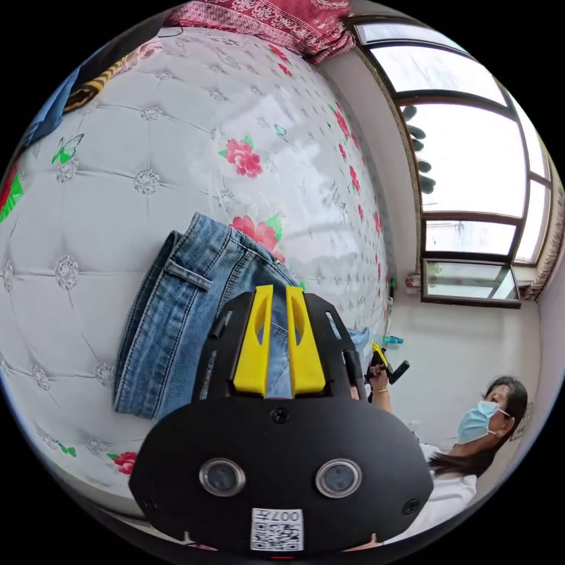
Distance, the spot at pixel (259, 208) to the spot at pixel (206, 150), in cm? -> around 13.0 cm
How far from the camera would you say the spot at pixel (329, 290) is, in cm? -> around 47.9 cm
Check whether the spot at pixel (206, 150) lies at a greater depth than the spot at pixel (402, 289). Write 1 for yes and 0 for no. -> 0
Is the spot at pixel (259, 208) more remote from the camera than the spot at pixel (382, 176)? Write 1 for yes and 0 for no. -> 0
Estimate the real-world distance between the spot at pixel (402, 289) and the spot at pixel (341, 187). In cm, please. -> around 205.6 cm
